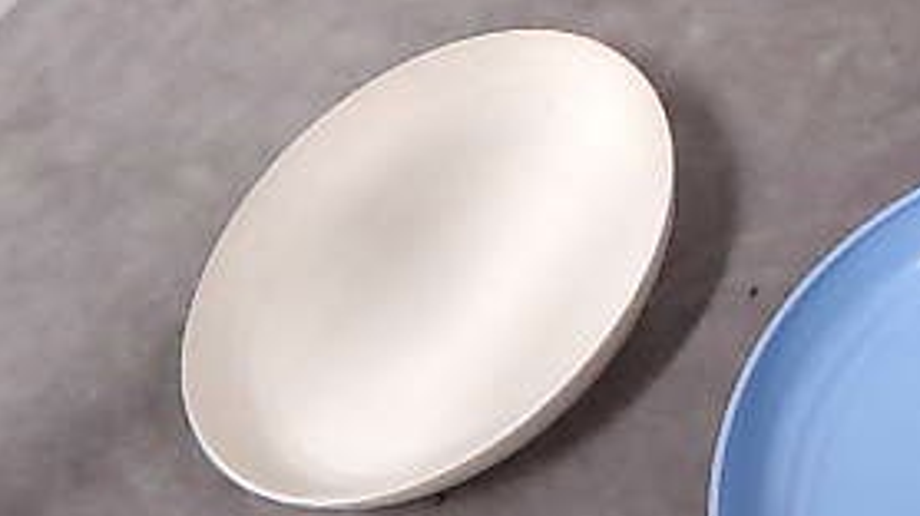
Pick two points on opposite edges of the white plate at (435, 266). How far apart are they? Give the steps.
Real size ≈ 19.3 cm
Edges: (230, 473), (633, 71)
Size in the image = √((633 − 230)² + (473 − 71)²) = 569 px
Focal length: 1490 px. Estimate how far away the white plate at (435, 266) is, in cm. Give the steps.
Distance = focal length × real size / size in the image = 1490 × 19.3 / 569 = 50.5 cm
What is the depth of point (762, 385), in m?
0.421
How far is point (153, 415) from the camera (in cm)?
58.0
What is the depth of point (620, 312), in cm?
46.4
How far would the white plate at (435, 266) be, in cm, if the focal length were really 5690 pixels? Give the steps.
Distance = focal length × real size / size in the image = 5690 × 19.3 / 569 = 193.0 cm
